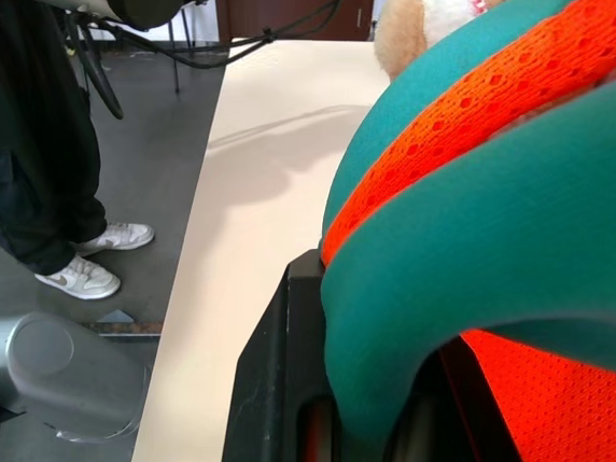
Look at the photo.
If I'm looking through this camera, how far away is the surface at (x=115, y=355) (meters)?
0.42

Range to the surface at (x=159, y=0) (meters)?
0.30

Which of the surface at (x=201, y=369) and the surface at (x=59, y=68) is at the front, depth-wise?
surface at (x=201, y=369)

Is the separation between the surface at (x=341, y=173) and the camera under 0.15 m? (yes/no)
yes

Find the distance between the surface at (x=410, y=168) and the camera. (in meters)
0.06

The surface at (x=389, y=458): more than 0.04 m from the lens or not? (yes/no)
yes

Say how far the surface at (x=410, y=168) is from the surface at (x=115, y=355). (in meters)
0.44

